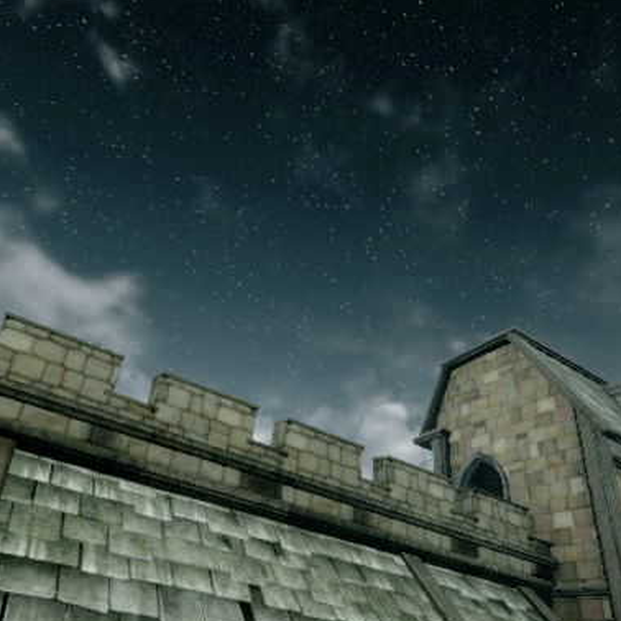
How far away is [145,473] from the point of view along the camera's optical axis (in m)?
9.03

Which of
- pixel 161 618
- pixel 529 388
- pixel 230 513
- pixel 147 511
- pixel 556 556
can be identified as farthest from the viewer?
pixel 529 388

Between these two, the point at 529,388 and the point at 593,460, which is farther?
the point at 529,388

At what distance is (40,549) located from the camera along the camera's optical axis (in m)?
6.40

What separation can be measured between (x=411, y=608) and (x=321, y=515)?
2.50 metres

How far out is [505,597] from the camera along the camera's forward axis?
12.6 meters

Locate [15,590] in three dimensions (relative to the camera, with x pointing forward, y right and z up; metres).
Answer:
(5.62, -3.56, -3.39)

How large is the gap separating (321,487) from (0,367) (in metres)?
6.69

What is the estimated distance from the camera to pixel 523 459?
1690 centimetres

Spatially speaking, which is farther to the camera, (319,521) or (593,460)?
(593,460)

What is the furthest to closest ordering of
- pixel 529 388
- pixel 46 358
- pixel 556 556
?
pixel 529 388 > pixel 556 556 > pixel 46 358

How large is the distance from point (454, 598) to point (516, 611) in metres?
2.21

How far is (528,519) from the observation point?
15.8 metres

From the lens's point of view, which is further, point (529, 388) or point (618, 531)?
point (529, 388)

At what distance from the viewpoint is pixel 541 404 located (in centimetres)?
1732

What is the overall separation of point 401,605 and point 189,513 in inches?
181

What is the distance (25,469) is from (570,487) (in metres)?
14.4

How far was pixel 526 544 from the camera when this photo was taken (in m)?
14.3

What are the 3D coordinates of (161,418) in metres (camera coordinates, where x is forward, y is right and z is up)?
(9.70, -2.89, -2.13)

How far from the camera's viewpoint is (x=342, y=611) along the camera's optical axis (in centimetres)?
863

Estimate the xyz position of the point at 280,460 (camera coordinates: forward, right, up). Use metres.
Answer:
(10.83, -0.68, -3.27)

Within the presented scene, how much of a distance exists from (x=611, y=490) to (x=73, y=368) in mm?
13771

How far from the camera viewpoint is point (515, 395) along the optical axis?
18316 mm
